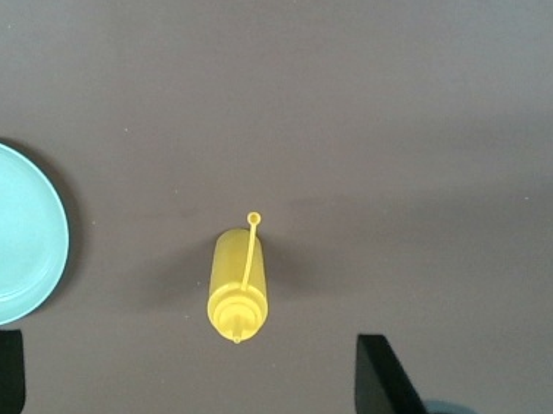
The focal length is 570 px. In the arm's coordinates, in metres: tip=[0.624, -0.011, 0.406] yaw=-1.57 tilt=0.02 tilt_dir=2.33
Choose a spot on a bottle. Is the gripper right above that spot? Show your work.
Bottle: pixel (239, 288)
Where the gripper would land: (224, 146)
Gap right in the picture ≈ 0.013 m
Gap up in the picture ≈ -0.092 m
Picture right, in the arm's axes = (cos(yaw), sin(yaw)) = (cos(-1.57), sin(-1.57)) = (0.001, -1.000)
Picture up, in the arm's axes = (-sin(yaw), cos(yaw)) = (1.000, 0.001)
Move = gap right * picture right + gap up * picture up = 0.013 * (0.001, -1.000) + (-0.092) * (1.000, 0.001) = (-0.092, -0.013) m
Target = tip + move = (0.624, -0.011) + (-0.092, -0.013) = (0.532, -0.024) m
Distance to move = sqrt((-0.092)^2 + (-0.013)^2) = 0.093 m
Lined up (within 0.02 m)? 0.093 >= 0.02, so no
